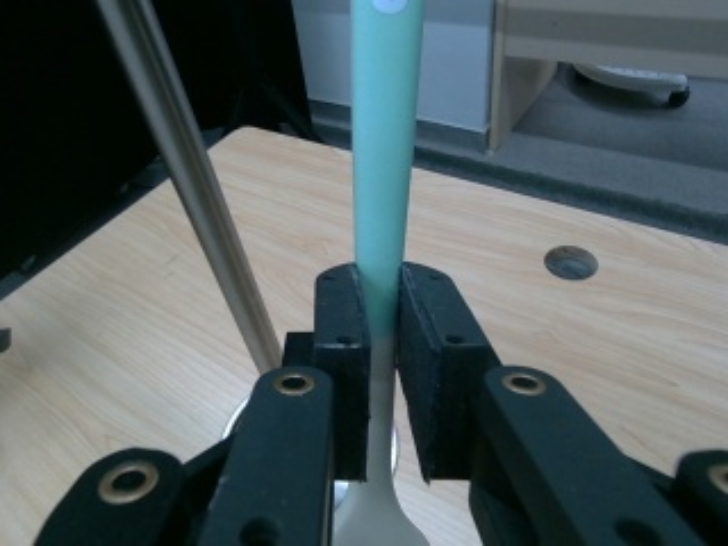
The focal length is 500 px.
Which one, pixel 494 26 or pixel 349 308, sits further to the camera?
pixel 494 26

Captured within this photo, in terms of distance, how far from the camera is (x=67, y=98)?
4.731 feet

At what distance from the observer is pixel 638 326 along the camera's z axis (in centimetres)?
44.4

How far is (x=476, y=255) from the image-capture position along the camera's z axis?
1.732ft

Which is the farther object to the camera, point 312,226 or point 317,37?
point 317,37

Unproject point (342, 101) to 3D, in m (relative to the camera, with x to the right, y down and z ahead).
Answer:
(-0.085, -0.662, 1.903)

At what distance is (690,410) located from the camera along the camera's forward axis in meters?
0.39

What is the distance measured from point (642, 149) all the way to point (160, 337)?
5.222ft

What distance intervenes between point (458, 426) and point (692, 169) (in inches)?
67.64

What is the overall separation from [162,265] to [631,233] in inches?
20.53

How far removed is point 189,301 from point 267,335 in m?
0.28

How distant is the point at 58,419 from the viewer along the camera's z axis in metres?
0.44

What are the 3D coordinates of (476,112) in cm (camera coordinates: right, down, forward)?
(36.5, -52.3, 163.2)

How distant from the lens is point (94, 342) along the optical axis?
1.661 ft

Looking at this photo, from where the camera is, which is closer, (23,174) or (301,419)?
(301,419)

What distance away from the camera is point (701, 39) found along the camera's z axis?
1.20 metres

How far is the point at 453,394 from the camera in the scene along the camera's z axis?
0.256ft

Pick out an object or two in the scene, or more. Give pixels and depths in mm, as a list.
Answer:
- pole (185, 171): 201 mm
- teal handle (383, 171): 85 mm
